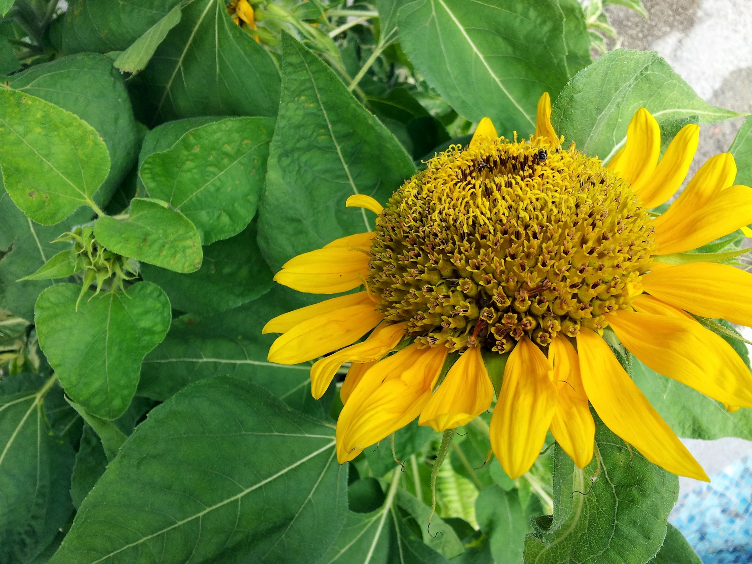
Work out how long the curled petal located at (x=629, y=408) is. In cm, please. Roughly 6.3 centimeters.
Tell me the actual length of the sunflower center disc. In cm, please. About 10.5 centimeters, I think.
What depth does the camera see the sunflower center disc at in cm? Around 28.4 centimeters.
